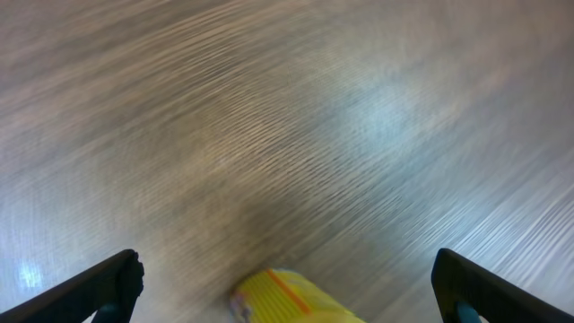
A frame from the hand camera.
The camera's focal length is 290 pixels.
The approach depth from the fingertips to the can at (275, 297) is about 3.1 cm.
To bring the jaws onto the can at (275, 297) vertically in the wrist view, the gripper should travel 5.4 cm down.
